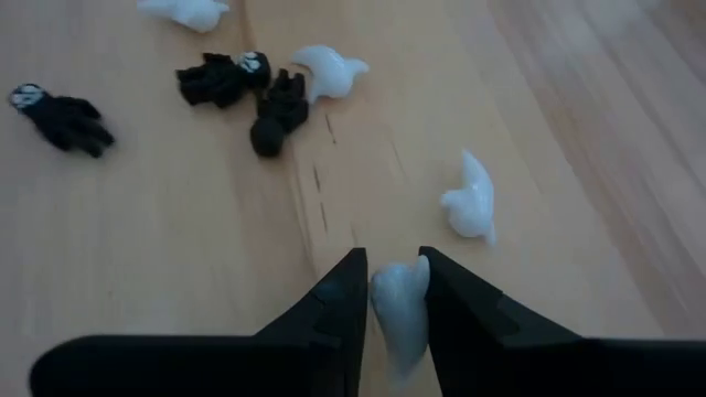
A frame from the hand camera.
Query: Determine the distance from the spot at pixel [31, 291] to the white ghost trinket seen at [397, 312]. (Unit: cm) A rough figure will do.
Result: 11 cm
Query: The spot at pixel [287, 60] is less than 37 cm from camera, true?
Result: yes
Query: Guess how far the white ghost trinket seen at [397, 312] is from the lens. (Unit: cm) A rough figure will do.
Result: 9 cm
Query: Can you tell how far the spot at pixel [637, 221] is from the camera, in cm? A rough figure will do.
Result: 14 cm
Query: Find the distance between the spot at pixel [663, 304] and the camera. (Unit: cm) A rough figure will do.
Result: 13 cm
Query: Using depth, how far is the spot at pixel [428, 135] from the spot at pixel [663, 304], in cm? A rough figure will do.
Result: 10 cm
